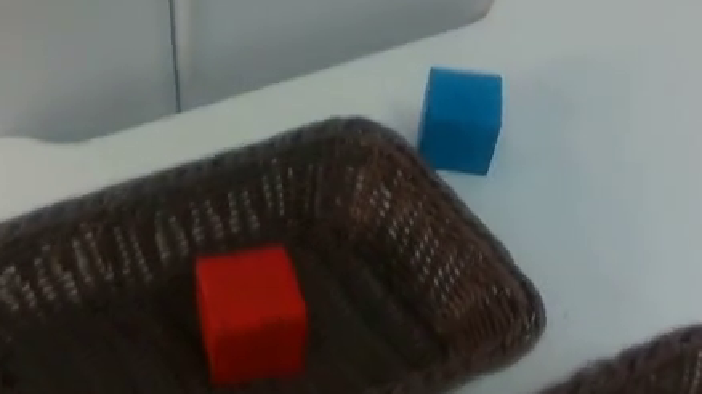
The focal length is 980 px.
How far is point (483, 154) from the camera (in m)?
0.649
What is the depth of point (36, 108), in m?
0.672
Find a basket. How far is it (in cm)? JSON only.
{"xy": [52, 319], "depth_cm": 54.8}
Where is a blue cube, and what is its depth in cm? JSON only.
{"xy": [462, 114], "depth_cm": 63.2}
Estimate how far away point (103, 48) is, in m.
0.665
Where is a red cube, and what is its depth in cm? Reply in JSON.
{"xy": [252, 306], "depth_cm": 49.3}
